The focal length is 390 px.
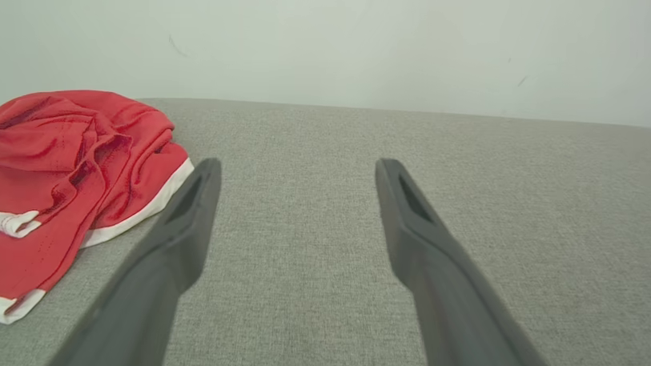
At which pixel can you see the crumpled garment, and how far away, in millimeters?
(55,173), 275 millimeters

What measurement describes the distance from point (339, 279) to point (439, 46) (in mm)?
462

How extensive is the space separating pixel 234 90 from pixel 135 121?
0.298 meters

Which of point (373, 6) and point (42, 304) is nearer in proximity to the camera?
point (42, 304)

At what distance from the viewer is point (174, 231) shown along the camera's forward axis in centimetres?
7.9

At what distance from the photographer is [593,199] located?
33.7 centimetres

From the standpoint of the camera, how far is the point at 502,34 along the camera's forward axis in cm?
58.3

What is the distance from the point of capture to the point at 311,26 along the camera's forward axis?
0.560 meters

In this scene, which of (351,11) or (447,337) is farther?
(351,11)

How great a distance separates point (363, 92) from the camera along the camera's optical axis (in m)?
0.625

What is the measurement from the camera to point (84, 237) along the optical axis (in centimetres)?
25.2

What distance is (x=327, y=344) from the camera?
0.718 feet

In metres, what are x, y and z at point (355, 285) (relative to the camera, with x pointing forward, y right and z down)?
(0.246, 0.018, 0.061)

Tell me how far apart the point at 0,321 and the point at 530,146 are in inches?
17.71

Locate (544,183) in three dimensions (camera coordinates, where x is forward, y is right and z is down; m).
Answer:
(0.349, 0.186, 0.000)

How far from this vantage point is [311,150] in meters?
0.361

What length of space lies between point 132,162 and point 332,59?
0.394 m

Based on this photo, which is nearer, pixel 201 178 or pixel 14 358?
pixel 201 178
